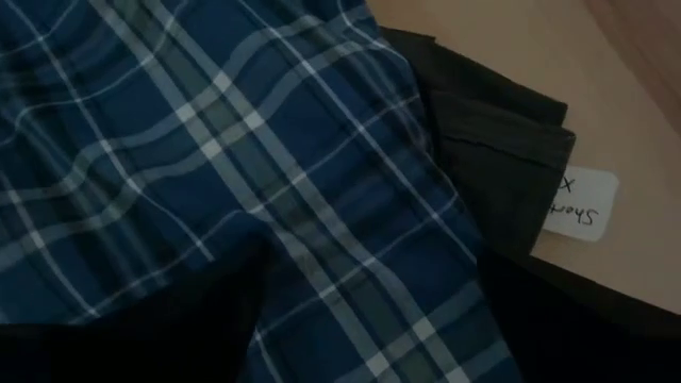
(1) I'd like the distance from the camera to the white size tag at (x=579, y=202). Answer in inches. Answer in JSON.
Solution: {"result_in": 7.3}
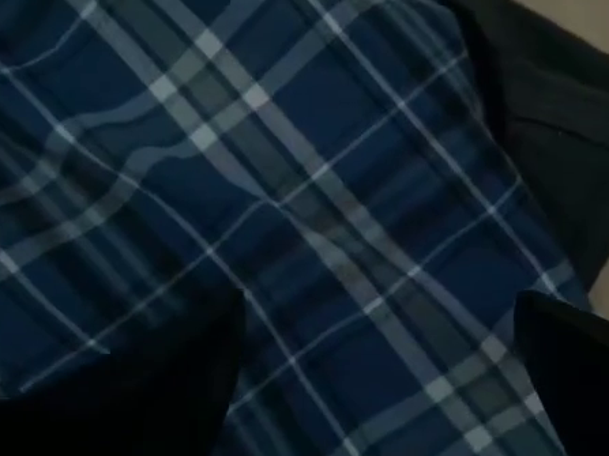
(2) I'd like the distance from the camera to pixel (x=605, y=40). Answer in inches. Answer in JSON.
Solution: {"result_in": 7.5}
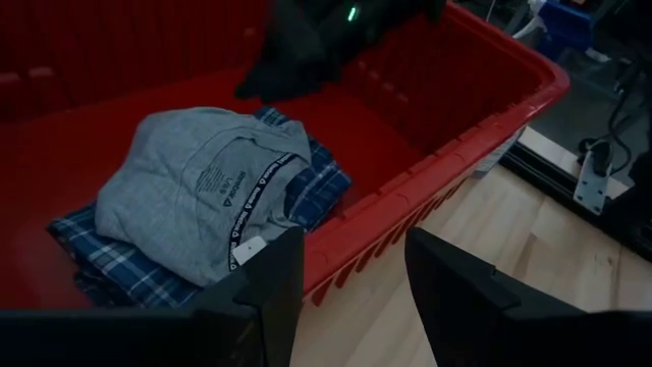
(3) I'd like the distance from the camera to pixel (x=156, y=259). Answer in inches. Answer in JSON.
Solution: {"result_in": 11.5}
